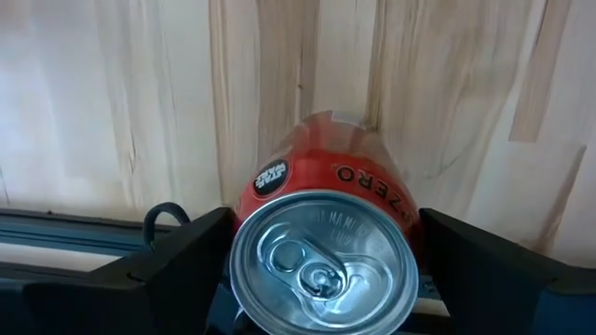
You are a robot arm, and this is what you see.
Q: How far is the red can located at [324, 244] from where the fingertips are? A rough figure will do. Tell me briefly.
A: Measured from the fingertips, the red can located at [324, 244] is 3 cm away.
